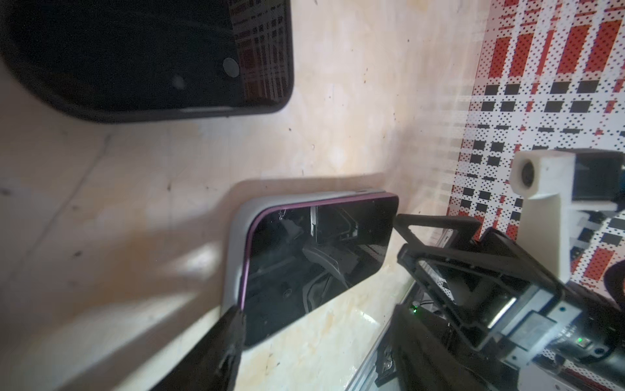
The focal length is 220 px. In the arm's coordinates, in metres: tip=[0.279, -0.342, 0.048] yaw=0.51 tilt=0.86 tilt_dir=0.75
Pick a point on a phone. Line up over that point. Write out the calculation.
Phone: pixel (309, 243)
Going straight down, the gripper lands at: (275, 290)
Offset right in the picture ≈ 0.023 m
Offset up in the picture ≈ 0.017 m
Picture right, in the arm's axes = (cos(yaw), sin(yaw)) = (cos(0.51), sin(0.51)) = (0.873, 0.488)
Picture up, in the arm's axes = (-sin(yaw), cos(yaw)) = (-0.488, 0.873)
Move = offset right × picture right + offset up × picture up = 0.023 × (0.873, 0.488) + 0.017 × (-0.488, 0.873) = (0.012, 0.026) m
Target = tip + move = (0.279, -0.342) + (0.012, 0.026) = (0.291, -0.316) m
Distance to move = √(0.012² + 0.026²) = 0.029 m
Lined up before moving (within 0.02 m)? 0.029 ≥ 0.02, so no
